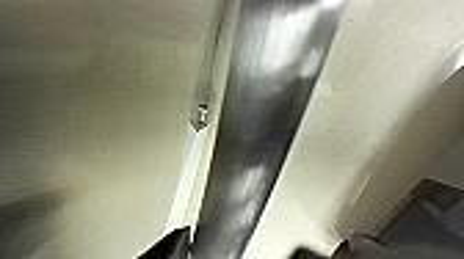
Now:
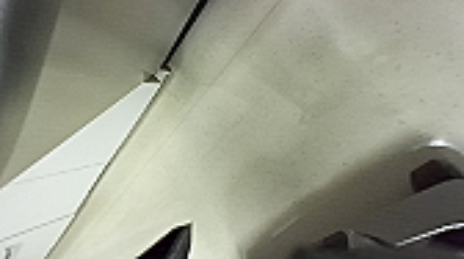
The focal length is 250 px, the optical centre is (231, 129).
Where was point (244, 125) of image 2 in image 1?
hidden
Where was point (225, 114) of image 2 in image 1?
hidden
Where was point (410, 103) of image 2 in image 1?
[431, 30]
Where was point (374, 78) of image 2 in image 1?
[385, 22]
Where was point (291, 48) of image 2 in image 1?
hidden
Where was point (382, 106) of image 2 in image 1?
[404, 44]
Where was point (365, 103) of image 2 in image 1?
[387, 48]
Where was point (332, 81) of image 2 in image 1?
[345, 42]
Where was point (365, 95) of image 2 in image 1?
[383, 41]
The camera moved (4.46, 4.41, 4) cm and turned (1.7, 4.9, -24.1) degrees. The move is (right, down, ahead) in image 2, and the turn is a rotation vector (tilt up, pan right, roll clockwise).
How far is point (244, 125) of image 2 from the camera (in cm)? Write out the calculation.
Same point in image 1: hidden, so can't triangulate
Estimated depth ≈ 77.1 cm
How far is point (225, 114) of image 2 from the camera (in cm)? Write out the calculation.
Same point in image 1: hidden, so can't triangulate
Estimated depth ≈ 80.4 cm
